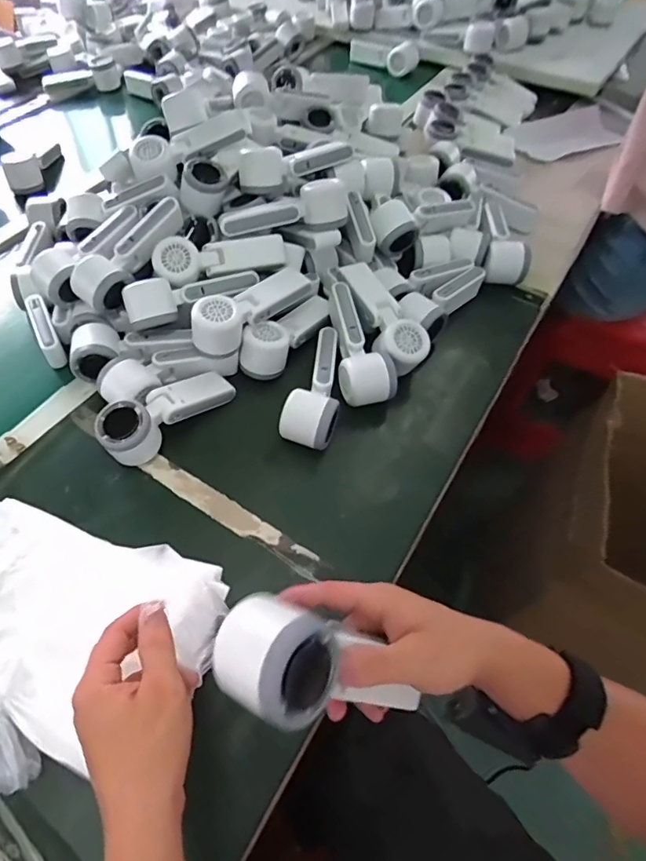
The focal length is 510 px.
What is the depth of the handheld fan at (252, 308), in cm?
61.4
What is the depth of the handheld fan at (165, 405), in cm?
57.4
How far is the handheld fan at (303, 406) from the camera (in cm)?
59.7
